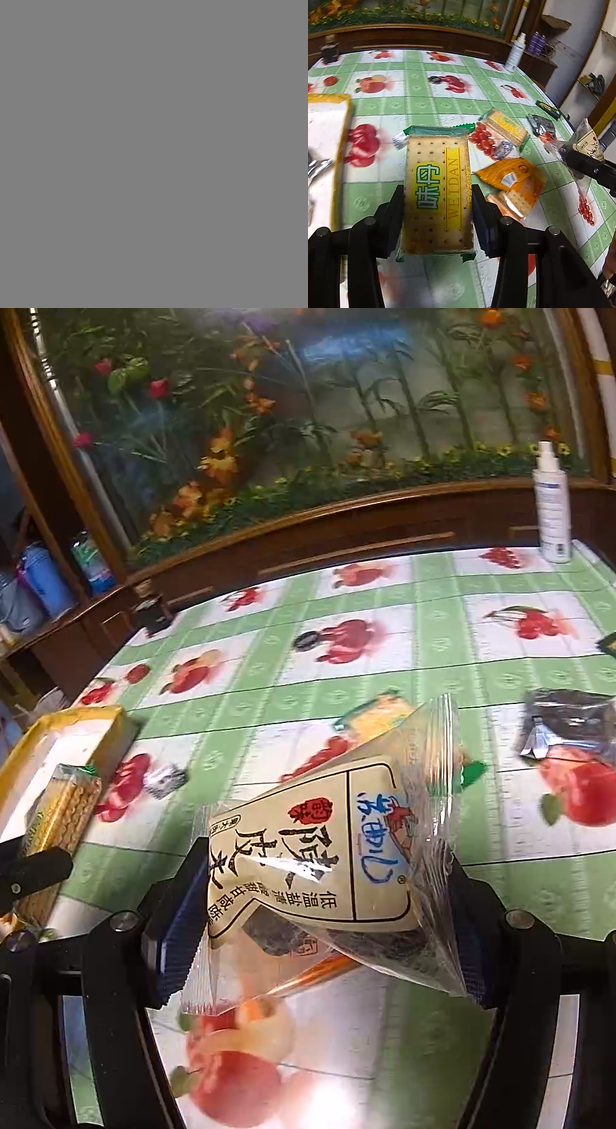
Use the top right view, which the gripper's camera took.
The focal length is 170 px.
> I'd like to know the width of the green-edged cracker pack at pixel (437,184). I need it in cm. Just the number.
4.4
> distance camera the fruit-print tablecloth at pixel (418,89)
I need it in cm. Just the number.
37.2
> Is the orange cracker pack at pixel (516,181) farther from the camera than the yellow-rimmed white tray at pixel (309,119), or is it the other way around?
yellow-rimmed white tray
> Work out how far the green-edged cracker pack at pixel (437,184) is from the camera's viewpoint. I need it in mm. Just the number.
110
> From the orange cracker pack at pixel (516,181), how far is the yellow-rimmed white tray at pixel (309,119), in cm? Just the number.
37.5
